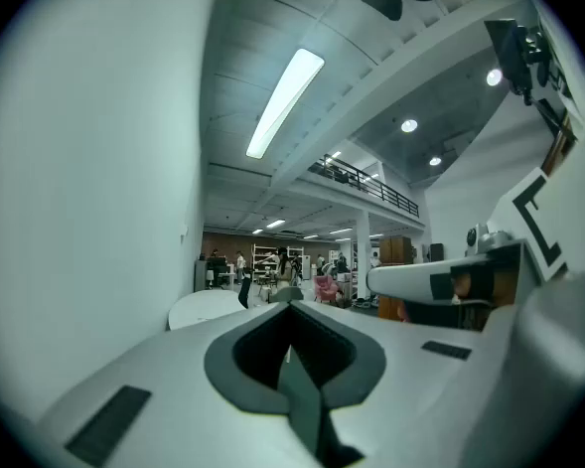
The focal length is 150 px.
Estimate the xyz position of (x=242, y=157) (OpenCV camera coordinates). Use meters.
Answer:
(-0.746, -1.155, 2.041)

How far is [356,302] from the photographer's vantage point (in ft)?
10.916

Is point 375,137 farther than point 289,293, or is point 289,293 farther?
point 375,137

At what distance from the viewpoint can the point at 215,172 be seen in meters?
2.192

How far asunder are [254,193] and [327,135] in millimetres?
2429

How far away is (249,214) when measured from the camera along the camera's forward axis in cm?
458.8

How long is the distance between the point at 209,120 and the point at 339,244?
672.1 cm

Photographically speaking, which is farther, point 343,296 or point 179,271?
point 343,296

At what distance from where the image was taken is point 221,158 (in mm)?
2028

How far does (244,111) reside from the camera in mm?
1235

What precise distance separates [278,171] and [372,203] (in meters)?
3.000

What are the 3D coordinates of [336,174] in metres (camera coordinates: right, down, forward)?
(1.187, -1.603, 3.805)

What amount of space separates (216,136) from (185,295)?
6.266 ft

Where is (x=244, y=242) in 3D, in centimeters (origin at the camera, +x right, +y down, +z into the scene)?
(-195.2, 37.5, 597.9)

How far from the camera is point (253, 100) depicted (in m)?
1.114

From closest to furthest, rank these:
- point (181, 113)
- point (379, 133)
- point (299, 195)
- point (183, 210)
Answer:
point (181, 113)
point (183, 210)
point (299, 195)
point (379, 133)

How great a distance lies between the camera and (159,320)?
584 millimetres

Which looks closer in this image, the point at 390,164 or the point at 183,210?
the point at 183,210

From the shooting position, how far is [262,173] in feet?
8.341

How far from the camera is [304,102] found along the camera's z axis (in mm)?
1155

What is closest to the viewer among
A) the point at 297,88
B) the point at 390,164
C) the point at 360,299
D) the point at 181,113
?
the point at 181,113

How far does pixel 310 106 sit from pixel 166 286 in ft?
6.297

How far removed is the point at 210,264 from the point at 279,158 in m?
3.566
